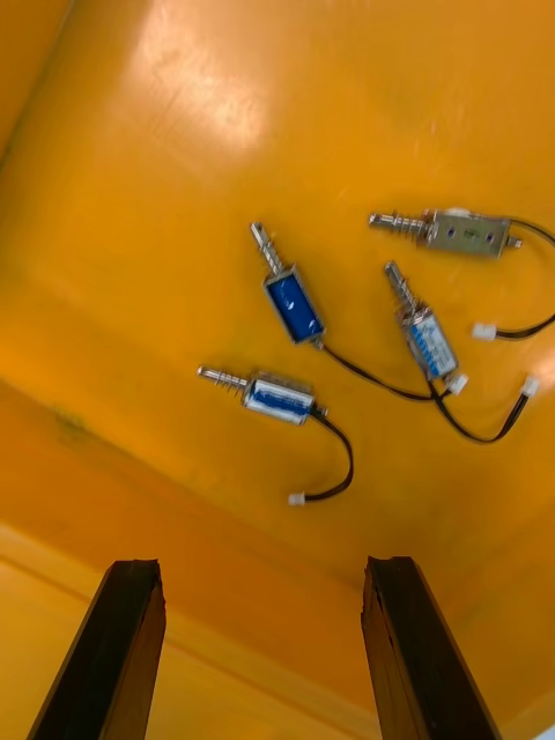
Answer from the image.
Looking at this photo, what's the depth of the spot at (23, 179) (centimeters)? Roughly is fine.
Approx. 18 cm.
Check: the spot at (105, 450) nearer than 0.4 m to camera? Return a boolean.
True
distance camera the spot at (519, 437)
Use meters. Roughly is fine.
Approx. 0.22 m.
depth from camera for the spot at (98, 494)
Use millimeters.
Approx. 202 mm.
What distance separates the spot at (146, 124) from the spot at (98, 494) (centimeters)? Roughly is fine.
Approx. 16 cm.
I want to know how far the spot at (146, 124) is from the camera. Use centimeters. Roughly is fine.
Approx. 17 cm.
